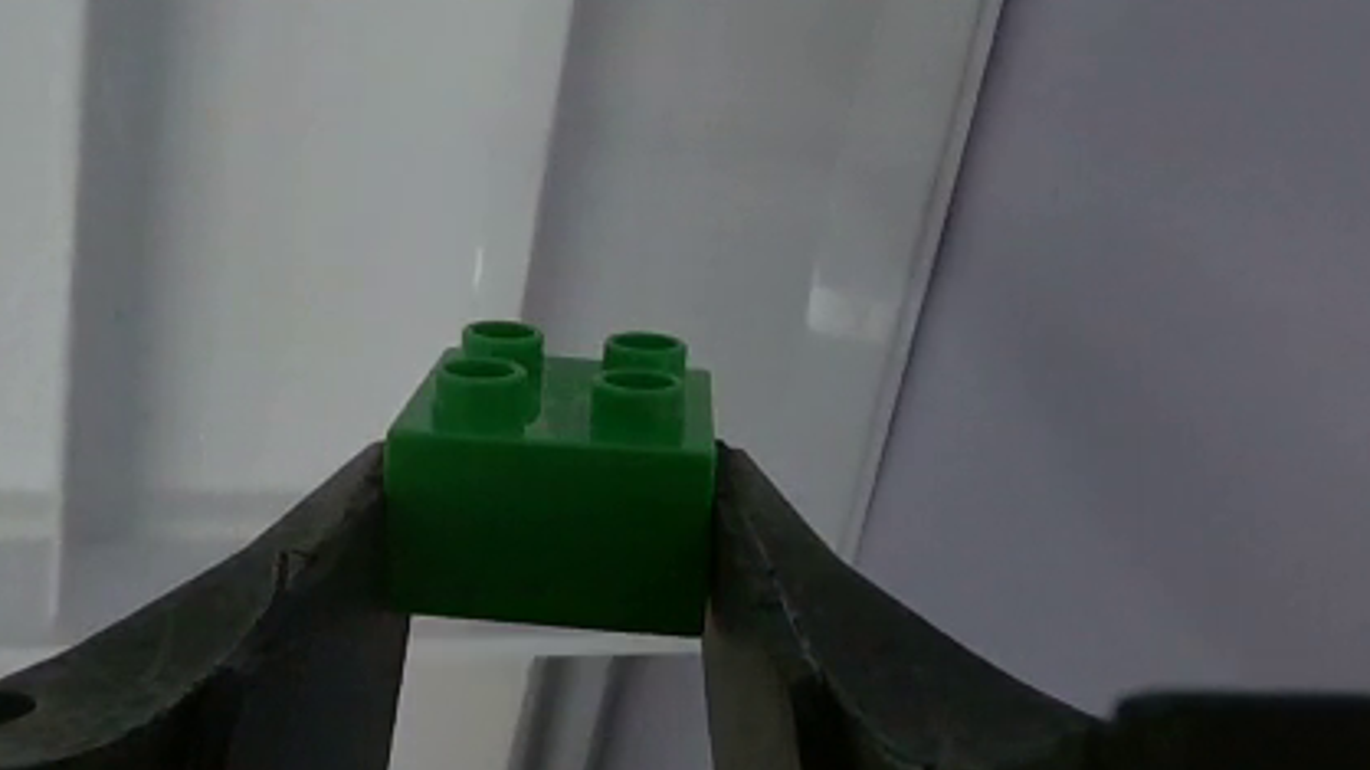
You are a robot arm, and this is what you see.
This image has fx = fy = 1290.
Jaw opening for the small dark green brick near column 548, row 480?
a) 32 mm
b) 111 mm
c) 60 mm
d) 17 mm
a
